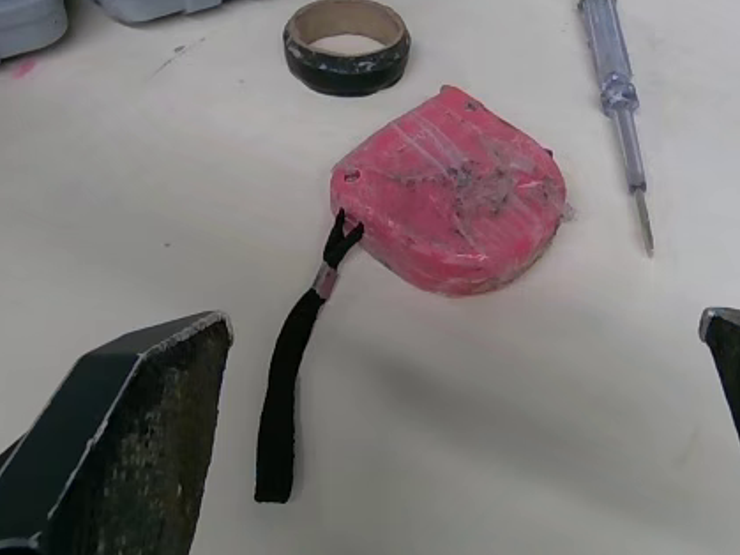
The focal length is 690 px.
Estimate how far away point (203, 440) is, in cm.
9.0
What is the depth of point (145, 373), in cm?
7.2
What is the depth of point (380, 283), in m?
0.20
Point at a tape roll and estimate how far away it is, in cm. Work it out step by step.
Position in the image: (336, 75)
Endpoints: (285, 46), (410, 46)
Apparent size = 410 - 285 = 125 px
Actual size: about 4.3 cm
Depth = focal length * actual size / apparent size = 690 * 4.3 / 125 = 23.7 cm
